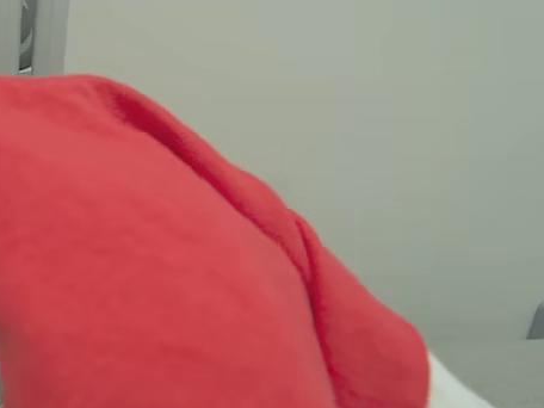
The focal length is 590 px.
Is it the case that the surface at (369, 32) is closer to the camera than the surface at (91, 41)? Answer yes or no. no
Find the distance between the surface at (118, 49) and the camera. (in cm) 64.2
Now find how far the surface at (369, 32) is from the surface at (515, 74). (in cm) 26.8
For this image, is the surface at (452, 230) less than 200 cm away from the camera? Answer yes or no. yes
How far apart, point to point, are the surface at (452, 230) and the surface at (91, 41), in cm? 63.7
